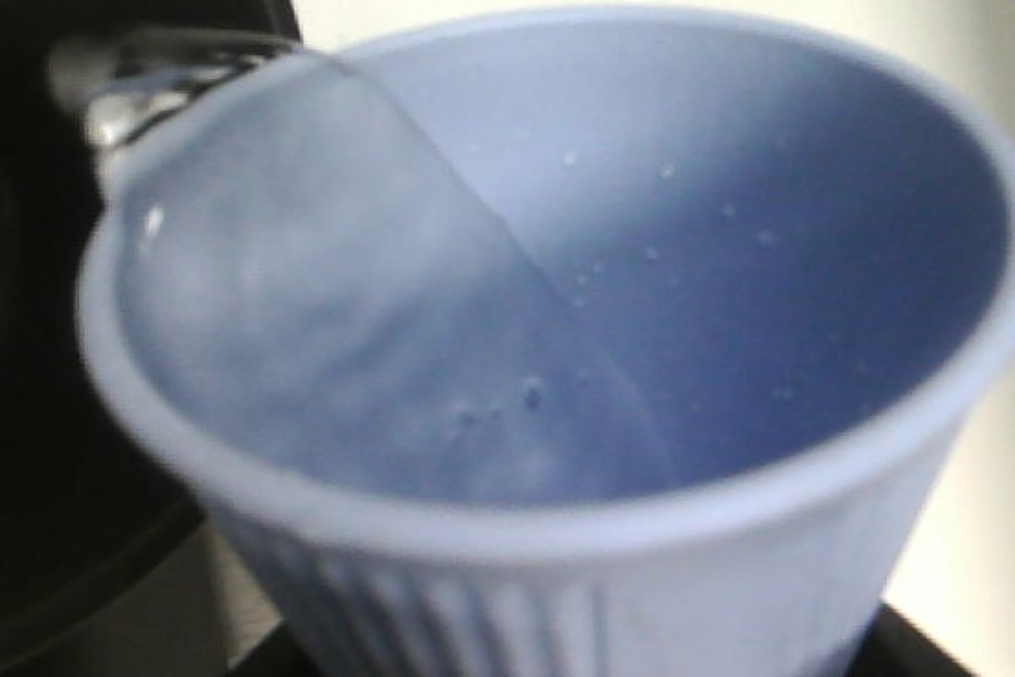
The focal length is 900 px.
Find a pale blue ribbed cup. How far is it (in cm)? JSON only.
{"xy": [550, 624], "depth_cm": 6.2}
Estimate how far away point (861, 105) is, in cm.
9.6
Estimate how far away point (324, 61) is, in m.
0.100
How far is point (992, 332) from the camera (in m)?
0.067
